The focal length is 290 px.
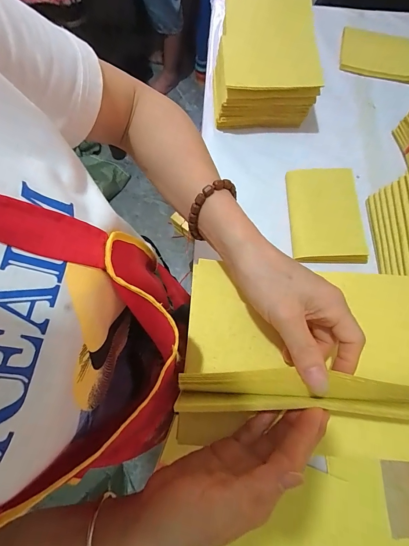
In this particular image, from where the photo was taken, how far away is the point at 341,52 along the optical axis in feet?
1.941

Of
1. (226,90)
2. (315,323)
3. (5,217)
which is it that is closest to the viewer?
(5,217)

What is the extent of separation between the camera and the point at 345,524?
36.8cm

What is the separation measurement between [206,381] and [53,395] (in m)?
0.096

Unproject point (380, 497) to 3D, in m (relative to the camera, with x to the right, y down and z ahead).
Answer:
(0.227, 0.287, 0.381)

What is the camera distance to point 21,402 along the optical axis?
5.94 inches

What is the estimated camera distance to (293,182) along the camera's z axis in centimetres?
48.3

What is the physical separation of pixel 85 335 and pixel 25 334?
31mm

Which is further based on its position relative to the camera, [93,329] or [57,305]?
[93,329]

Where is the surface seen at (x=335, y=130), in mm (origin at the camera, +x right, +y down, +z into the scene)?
(258, -282, 562)

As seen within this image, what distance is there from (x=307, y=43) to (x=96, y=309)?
0.554 metres

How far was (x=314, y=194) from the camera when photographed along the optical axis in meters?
0.478

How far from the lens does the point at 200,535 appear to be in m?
0.175

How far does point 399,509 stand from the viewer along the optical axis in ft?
1.228

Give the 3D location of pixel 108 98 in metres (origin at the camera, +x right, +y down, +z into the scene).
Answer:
(-0.082, -0.150, 0.249)

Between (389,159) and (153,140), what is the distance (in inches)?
20.09

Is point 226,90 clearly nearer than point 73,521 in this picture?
No

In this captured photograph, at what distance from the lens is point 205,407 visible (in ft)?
0.695

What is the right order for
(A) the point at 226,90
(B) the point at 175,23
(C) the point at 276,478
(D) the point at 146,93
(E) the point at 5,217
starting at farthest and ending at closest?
(B) the point at 175,23, (A) the point at 226,90, (D) the point at 146,93, (C) the point at 276,478, (E) the point at 5,217

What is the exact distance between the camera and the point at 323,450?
0.254m

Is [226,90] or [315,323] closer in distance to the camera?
[315,323]

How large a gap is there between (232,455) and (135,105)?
30.9cm

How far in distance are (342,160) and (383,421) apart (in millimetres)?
479
